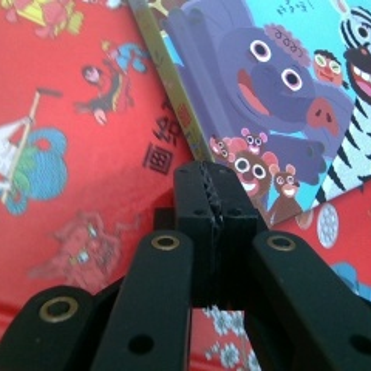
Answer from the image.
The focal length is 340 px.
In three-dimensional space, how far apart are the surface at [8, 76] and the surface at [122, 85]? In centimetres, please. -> 3.5 centimetres
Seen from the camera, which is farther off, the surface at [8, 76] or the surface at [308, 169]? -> The surface at [308, 169]
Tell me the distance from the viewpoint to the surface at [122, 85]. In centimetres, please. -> 11.2 centimetres
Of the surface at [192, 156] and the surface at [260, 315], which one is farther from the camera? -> The surface at [192, 156]
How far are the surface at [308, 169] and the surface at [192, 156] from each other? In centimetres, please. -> 4.3 centimetres
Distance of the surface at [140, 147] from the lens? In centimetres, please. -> 11.0 centimetres
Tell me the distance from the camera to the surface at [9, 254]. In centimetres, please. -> 8.9 centimetres
